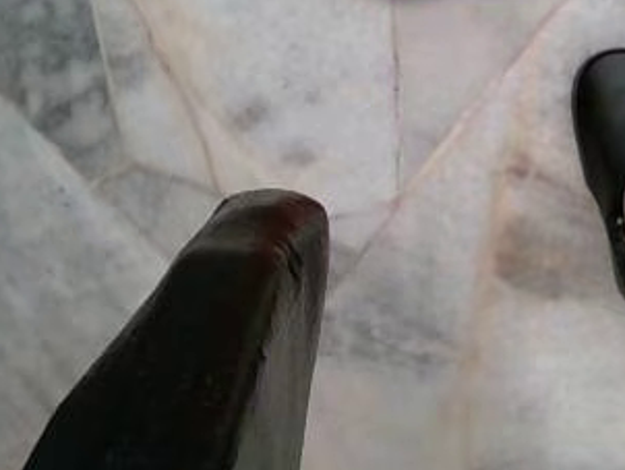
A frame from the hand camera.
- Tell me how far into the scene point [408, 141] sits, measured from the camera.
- Looks like 630 mm.
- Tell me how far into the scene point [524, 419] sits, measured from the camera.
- Looks like 661 mm.
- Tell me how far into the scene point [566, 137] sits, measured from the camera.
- Looks like 599 mm.
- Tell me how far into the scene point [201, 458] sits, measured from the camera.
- Looks like 60 mm.
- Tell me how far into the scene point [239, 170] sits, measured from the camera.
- Looks like 674 mm.
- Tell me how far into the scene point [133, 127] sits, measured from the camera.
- Looks like 691 mm.
